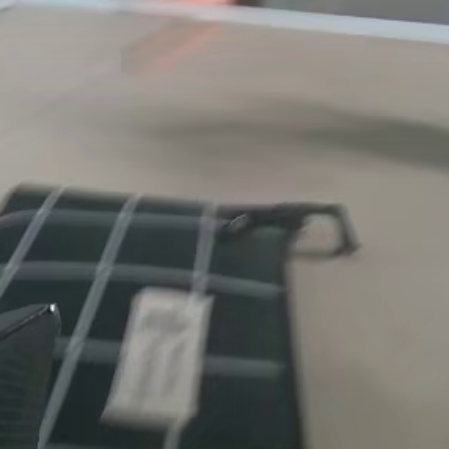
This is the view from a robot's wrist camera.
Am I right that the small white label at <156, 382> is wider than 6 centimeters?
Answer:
No
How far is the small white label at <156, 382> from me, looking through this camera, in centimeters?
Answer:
19.8 centimeters
